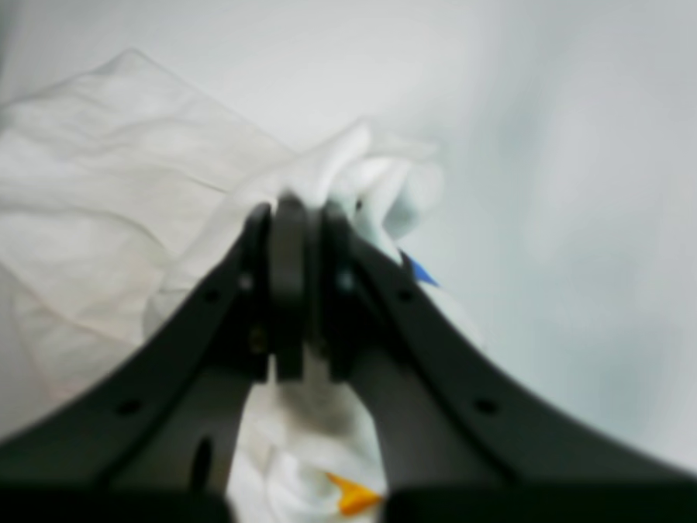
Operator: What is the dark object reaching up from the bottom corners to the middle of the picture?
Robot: It is a gripper with two dark fingers.
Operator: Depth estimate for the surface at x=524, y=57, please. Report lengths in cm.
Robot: The surface at x=524, y=57 sits about 33.1 cm away.
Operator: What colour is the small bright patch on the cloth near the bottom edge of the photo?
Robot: The patch is orange-yellow.
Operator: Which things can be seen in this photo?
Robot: A dark two-fingered gripper and crumpled white fabric on a pale surface are in view.
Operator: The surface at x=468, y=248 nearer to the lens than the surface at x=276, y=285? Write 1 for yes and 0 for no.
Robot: 0
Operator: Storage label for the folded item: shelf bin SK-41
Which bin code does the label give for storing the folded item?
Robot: Bin SK-41
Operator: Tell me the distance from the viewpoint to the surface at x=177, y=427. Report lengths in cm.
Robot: 5.9 cm or so.
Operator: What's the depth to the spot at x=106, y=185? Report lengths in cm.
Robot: About 32.4 cm from the camera.
